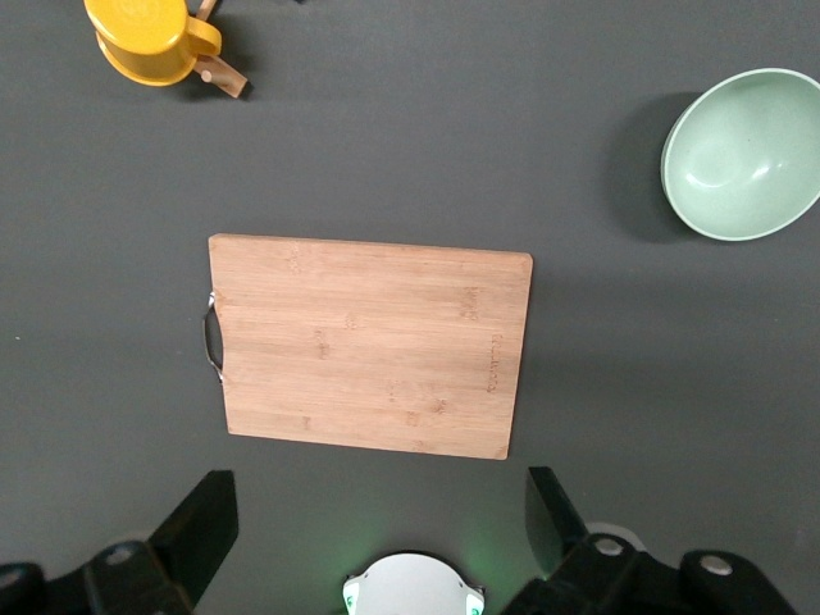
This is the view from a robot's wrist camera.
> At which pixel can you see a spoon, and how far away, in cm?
I don't see any spoon in this image.
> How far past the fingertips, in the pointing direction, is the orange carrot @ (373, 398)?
The camera can't see the orange carrot from here.
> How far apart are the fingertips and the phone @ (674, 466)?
There isn't a phone in this view.
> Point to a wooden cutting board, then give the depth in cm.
(372, 345), 53.1 cm
